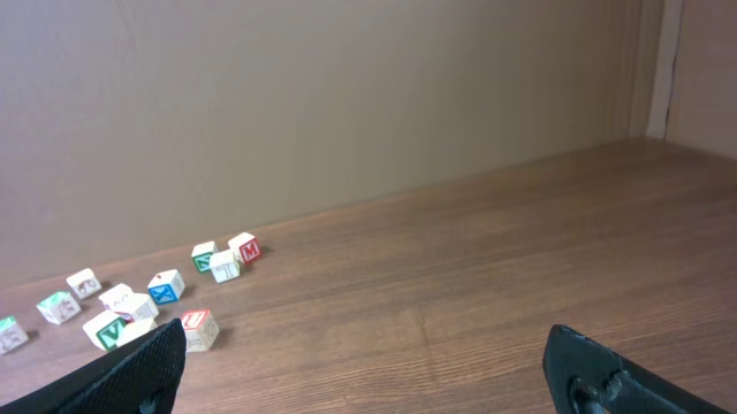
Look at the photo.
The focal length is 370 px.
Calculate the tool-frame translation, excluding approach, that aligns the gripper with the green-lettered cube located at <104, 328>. Left 29.3 cm / down 22.5 cm.
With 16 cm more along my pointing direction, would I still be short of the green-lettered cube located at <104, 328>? Yep.
